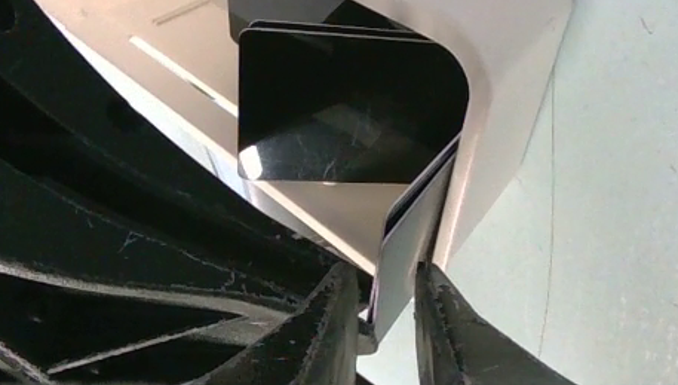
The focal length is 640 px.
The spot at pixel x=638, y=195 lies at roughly 187 millimeters from the camera.
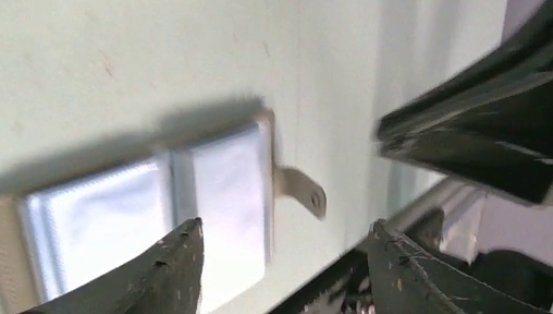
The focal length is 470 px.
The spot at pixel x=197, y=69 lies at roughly 235 millimeters from the camera.
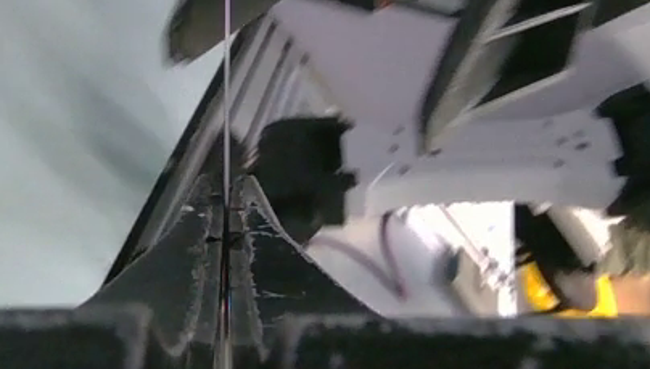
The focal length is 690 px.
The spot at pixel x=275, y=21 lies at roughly 820 millimeters from the camera.
